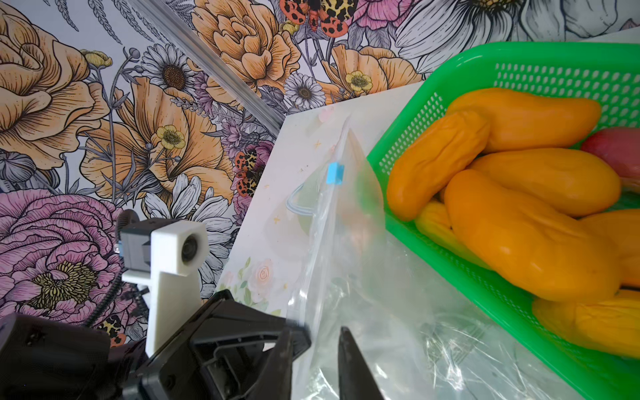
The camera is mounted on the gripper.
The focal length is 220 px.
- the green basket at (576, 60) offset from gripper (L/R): right 10.9 in
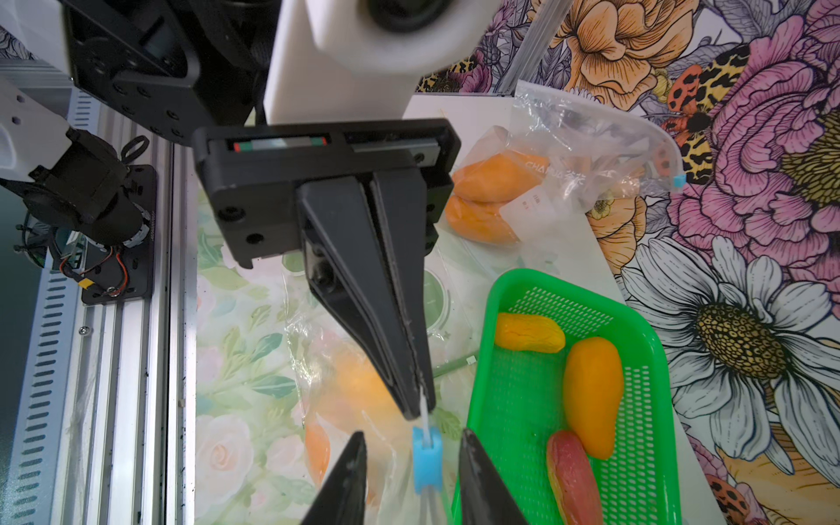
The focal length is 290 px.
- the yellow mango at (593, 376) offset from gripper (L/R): right 10.0 in
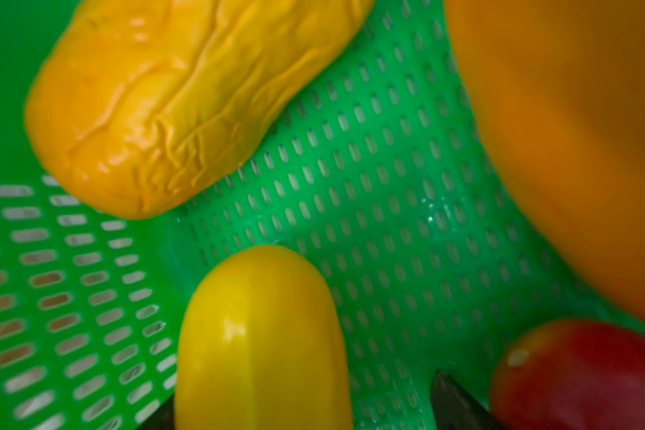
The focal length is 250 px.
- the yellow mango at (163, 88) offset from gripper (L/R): left 1.7 in
